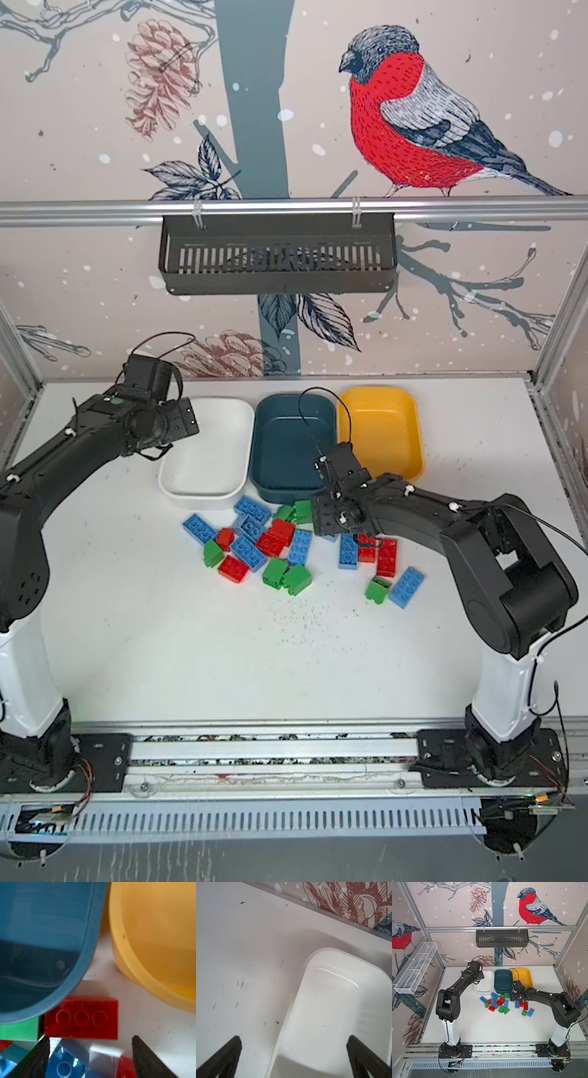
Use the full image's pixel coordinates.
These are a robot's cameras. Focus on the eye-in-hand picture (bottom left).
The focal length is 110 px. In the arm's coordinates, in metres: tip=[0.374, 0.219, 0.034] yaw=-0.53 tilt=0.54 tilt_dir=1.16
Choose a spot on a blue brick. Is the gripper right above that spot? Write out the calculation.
Blue brick: at (69, 1061)
Going straight down, the gripper lands at: (90, 1041)
Gap right in the picture: about -0.019 m
Gap up in the picture: about -0.019 m
Picture right, in the arm's axes = (cos(yaw), sin(yaw)) = (cos(-0.53), sin(-0.53)) = (0.863, -0.506)
Picture up, in the arm's axes = (-sin(yaw), cos(yaw)) = (0.506, 0.863)
Move = gap right * picture right + gap up * picture up = -0.019 * (0.863, -0.506) + (-0.019) * (0.506, 0.863) = (-0.026, -0.007) m
New position = tip + move = (0.374, 0.219) + (-0.026, -0.007) = (0.348, 0.212) m
Length of the move = sqrt((-0.026)^2 + (-0.007)^2) = 0.027 m
Lined up (within 0.02 m)? 0.027 >= 0.02, so no
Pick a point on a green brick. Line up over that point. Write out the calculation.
Green brick: at (14, 1031)
Going straight down, the gripper lands at: (90, 1041)
Gap right in the picture: about -0.059 m
Gap up in the picture: about 0.011 m
Picture right, in the arm's axes = (cos(yaw), sin(yaw)) = (cos(-0.53), sin(-0.53)) = (0.863, -0.506)
Picture up, in the arm's axes = (-sin(yaw), cos(yaw)) = (0.506, 0.863)
Move = gap right * picture right + gap up * picture up = -0.059 * (0.863, -0.506) + 0.011 * (0.506, 0.863) = (-0.045, 0.039) m
New position = tip + move = (0.374, 0.219) + (-0.045, 0.039) = (0.329, 0.258) m
Length of the move = sqrt((-0.045)^2 + 0.039^2) = 0.060 m
Lined up to begin with (within 0.02 m)? 0.060 >= 0.02, so no
